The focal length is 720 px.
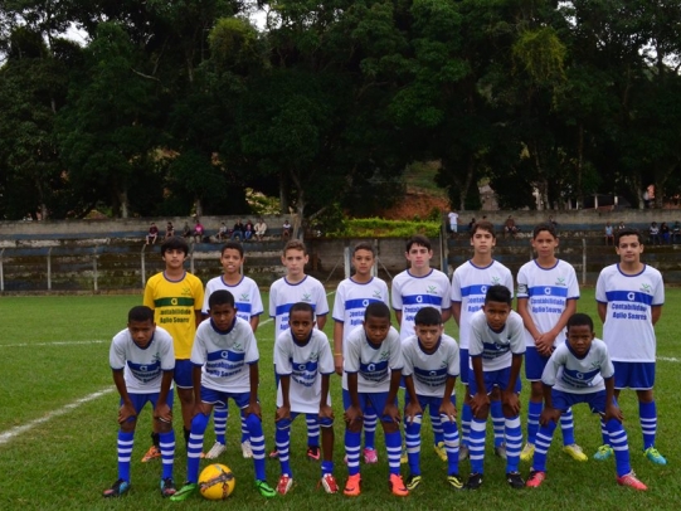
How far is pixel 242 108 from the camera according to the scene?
32.8 meters

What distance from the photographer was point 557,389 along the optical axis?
214 inches

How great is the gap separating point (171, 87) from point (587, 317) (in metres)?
33.5

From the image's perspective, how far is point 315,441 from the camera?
20.0 feet

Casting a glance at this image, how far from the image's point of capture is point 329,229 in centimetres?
3516

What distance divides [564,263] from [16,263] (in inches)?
1147

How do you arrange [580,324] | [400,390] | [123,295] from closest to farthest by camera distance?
[580,324] → [400,390] → [123,295]

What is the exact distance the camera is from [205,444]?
6459 millimetres

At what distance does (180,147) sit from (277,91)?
627cm

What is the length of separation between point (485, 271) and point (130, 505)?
327 cm

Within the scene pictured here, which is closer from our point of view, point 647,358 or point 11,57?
point 647,358

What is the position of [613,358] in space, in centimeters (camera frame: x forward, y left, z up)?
(595, -227, -85)

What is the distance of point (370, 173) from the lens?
35.9 meters

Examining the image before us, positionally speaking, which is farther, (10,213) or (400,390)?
(10,213)

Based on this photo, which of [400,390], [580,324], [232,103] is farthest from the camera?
[232,103]

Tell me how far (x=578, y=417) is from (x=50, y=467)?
4.85 metres

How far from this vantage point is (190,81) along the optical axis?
35.7 m

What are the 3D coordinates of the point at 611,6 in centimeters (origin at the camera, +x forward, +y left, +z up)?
(3109, -1173, 1078)

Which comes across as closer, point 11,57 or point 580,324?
point 580,324

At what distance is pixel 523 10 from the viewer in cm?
3074

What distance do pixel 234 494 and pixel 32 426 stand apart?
3.08 m

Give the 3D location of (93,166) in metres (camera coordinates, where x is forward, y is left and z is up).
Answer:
(33.13, 11.30, 4.07)

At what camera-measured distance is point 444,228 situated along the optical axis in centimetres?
3084
